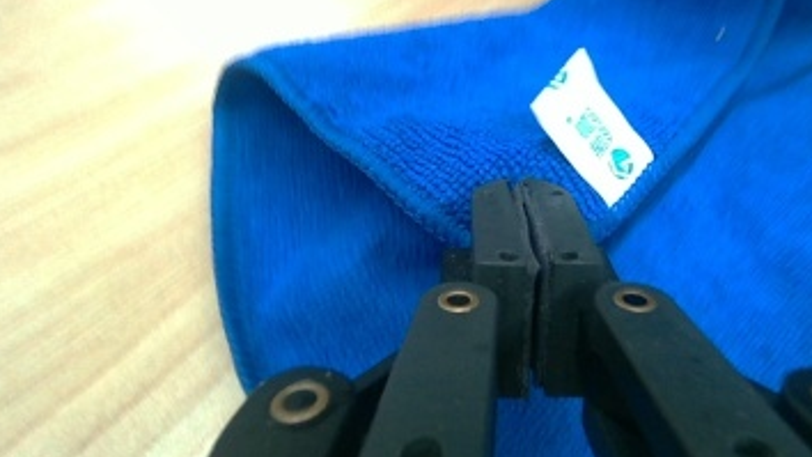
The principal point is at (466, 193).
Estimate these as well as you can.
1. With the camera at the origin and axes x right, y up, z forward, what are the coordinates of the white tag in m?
(0.036, 0.014, 0.136)
